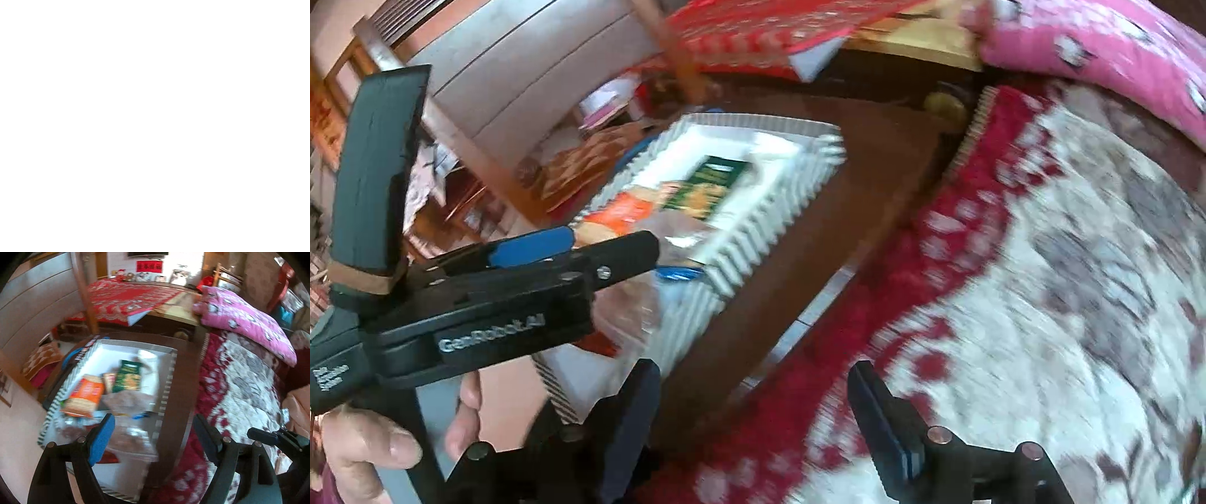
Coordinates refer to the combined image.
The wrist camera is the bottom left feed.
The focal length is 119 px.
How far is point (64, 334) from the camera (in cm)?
94.3
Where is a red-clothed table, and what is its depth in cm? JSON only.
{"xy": [126, 296], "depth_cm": 65.9}
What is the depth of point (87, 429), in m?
0.17
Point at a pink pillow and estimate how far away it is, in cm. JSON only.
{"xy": [248, 323], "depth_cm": 32.7}
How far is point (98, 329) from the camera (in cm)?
38.9
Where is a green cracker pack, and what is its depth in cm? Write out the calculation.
Position in the image: (127, 377)
Edges: (115, 376), (140, 378)
Size in pixels = sqrt((140 - 115)**2 + (378 - 376)**2) = 25 px
True size ~ 5.2 cm
Depth = focal length * true size / size in pixels = 119 * 5.2 / 25 = 24.8 cm
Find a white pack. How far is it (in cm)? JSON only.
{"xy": [149, 368], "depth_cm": 26.7}
